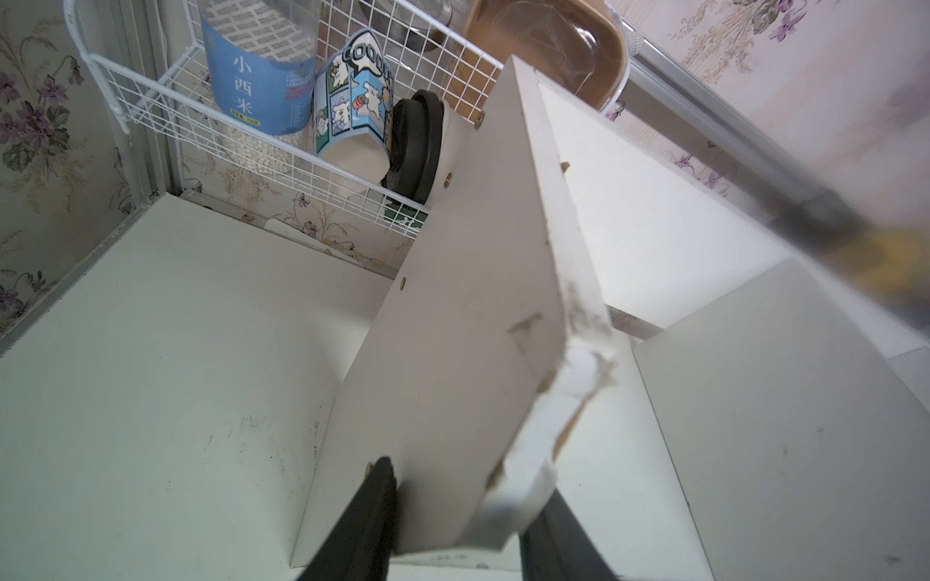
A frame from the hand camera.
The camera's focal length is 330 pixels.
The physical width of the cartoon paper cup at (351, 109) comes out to 2.1 inches.
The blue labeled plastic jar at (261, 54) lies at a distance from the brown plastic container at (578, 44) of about 8.1 inches.
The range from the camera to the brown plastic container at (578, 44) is 9.1 inches.
